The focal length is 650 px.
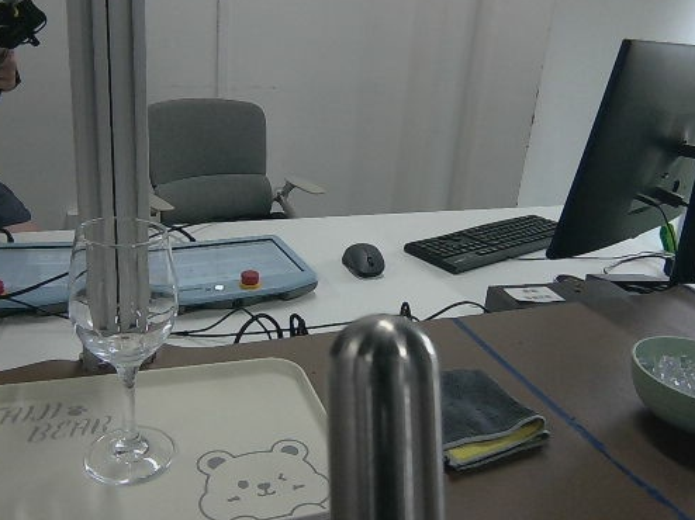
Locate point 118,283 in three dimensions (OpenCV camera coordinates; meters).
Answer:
(-0.158, 0.016, 0.452)

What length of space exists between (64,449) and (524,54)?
2.18m

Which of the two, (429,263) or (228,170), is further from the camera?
(228,170)

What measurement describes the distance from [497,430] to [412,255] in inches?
29.68

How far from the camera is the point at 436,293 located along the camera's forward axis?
3.790ft

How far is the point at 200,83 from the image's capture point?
100.67 inches

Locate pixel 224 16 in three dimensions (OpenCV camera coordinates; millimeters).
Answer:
(-472, -936, 2497)

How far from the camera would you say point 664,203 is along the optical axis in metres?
1.12

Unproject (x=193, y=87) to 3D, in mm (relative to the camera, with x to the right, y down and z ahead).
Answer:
(-603, -676, 2553)

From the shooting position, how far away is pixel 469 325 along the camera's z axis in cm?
81.6

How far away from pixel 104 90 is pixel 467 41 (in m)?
2.26

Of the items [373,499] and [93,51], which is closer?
[373,499]

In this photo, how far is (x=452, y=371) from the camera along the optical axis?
67.7cm

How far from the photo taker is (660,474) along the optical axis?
0.58 m

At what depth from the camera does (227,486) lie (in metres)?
0.51

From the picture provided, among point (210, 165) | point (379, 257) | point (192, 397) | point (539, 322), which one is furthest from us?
point (210, 165)

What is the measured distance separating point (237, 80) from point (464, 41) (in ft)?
3.02

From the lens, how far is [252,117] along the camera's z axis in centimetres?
226.2

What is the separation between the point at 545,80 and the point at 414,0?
759 millimetres

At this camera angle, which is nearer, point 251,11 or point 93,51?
point 93,51

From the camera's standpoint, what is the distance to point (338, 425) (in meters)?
0.11

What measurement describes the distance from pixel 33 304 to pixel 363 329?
0.95 m

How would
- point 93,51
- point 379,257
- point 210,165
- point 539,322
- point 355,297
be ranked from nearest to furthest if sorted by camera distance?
point 93,51, point 539,322, point 355,297, point 379,257, point 210,165
